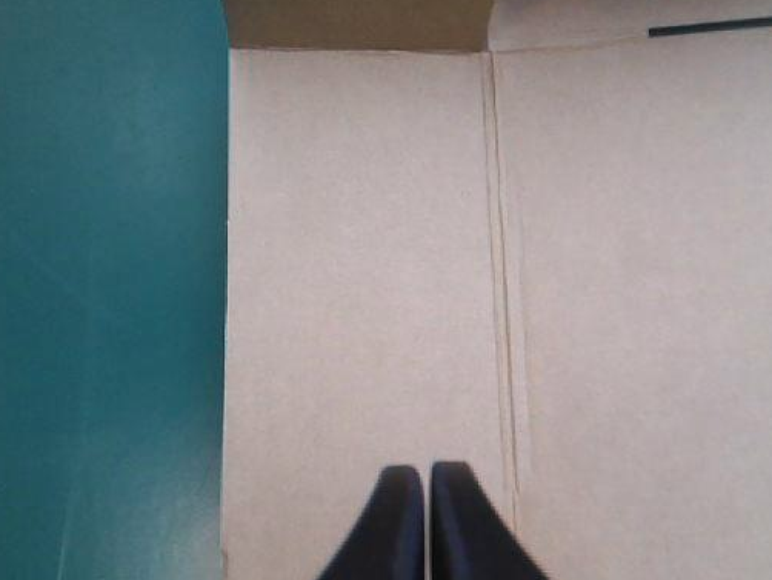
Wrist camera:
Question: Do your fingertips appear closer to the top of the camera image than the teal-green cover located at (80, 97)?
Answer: No.

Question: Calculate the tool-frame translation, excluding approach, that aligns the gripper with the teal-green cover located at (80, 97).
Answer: The in-plane displacement from the gripper axis to the teal-green cover located at (80, 97) amounts to 13.4 centimeters left and 4.7 centimeters up.

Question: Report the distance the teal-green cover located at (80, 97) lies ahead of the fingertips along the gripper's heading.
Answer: Approximately 21.8 centimeters.

